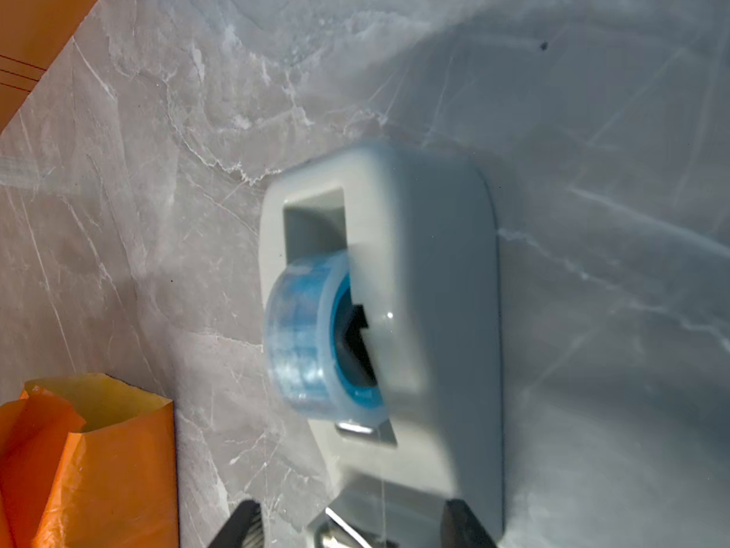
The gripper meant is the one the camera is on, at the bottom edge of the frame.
Compute the lateral displacement of the white tape dispenser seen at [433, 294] from the center of the fingertips. I need it in millimetres. Roughly is fine.

20mm right

